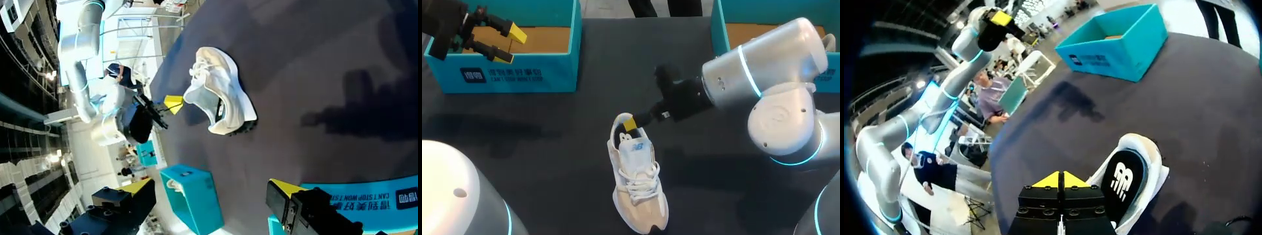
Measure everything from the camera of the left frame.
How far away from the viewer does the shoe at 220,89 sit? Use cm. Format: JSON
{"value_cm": 37.4}
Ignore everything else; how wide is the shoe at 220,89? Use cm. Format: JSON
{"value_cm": 14.6}
